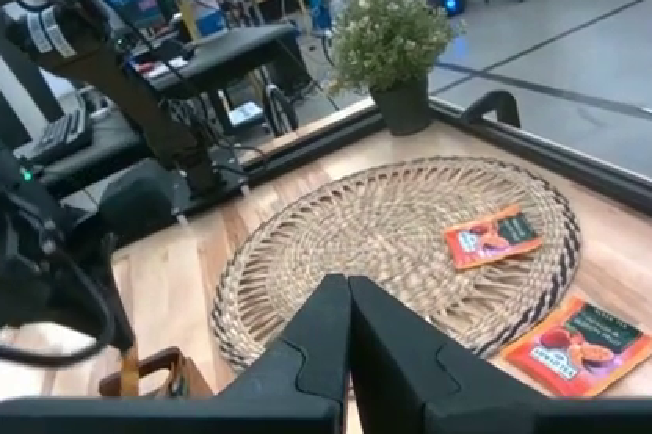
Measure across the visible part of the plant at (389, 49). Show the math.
Physical size ≈ 13.8 cm
Opposite edges: (344, 8), (420, 77)
Size in the image = √((420 − 344)² + (77 − 8)²) = 103 px
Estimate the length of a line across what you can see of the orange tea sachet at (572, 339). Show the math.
Physical size ≈ 6.5 cm
Opposite edges: (552, 313), (607, 385)
Size in the image = √((607 − 552)² + (385 − 313)²) = 91 px
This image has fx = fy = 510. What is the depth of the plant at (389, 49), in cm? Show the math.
Distance from the camera = focal length × physical size ÷ size in the image = 510 × 13.8 ÷ 103 = 68.3 cm
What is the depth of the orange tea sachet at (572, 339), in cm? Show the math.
Distance from the camera = focal length × physical size ÷ size in the image = 510 × 6.5 ÷ 91 = 36.4 cm
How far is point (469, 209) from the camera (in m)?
0.54
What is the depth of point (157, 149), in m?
0.73
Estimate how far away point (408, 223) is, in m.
0.55
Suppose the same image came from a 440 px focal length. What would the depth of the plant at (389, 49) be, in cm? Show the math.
Distance from the camera = focal length × physical size ÷ size in the image = 440 × 13.8 ÷ 103 = 59.0 cm
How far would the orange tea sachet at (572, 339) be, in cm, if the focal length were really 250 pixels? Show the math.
Distance from the camera = focal length × physical size ÷ size in the image = 250 × 6.5 ÷ 91 = 17.9 cm
